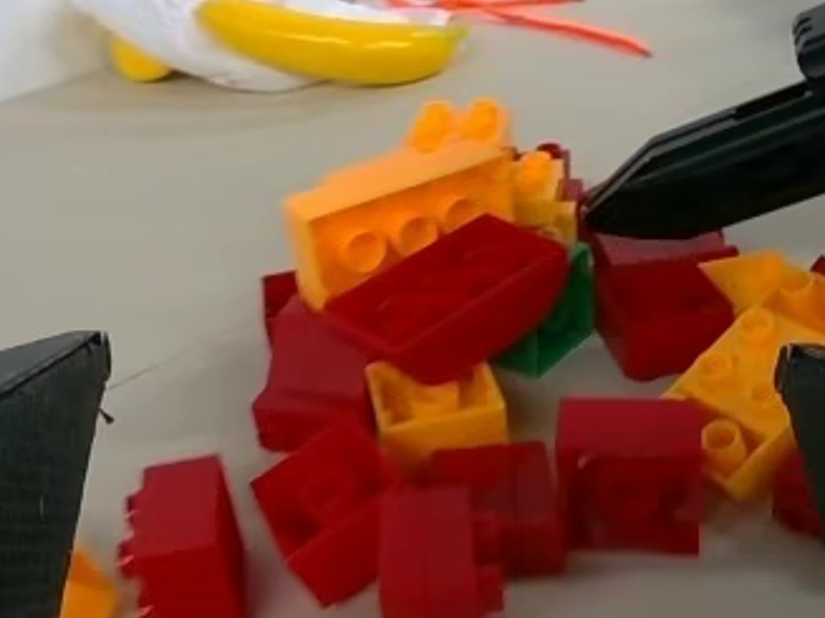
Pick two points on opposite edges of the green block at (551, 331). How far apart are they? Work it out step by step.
Real size: about 3.5 cm
Edge pixels: (523, 371), (592, 275)
Apparent size = sqrt((592 - 523)^2 + (371 - 275)^2) = 118 px
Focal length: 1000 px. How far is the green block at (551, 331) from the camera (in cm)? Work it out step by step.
Depth = focal length * real size / apparent size = 1000 * 3.5 / 118 = 29.7 cm
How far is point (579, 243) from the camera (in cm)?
29.5
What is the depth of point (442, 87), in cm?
56.1
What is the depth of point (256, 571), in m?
0.26
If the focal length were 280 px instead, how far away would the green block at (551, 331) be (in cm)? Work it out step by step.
Depth = focal length * real size / apparent size = 280 * 3.5 / 118 = 8.3 cm
